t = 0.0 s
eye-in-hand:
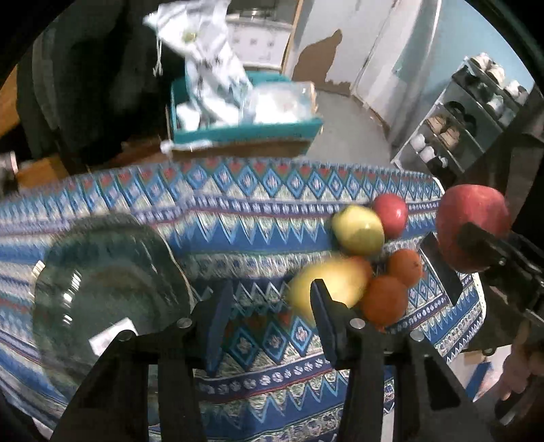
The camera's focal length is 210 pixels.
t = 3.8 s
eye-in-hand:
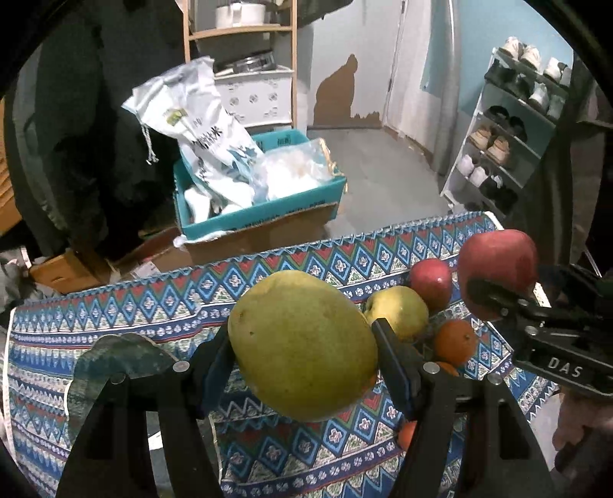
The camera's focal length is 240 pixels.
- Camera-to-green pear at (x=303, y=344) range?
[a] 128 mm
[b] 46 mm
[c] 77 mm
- c
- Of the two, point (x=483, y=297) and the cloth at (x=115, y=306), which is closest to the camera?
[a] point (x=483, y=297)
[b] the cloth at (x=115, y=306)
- a
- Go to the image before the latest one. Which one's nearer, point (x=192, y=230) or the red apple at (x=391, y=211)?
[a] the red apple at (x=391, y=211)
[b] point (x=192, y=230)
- b
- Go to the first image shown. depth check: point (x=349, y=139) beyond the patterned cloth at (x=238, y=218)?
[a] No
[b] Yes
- b
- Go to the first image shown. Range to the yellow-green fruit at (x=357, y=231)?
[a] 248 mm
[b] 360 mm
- a
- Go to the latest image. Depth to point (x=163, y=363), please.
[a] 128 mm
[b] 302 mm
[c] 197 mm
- c
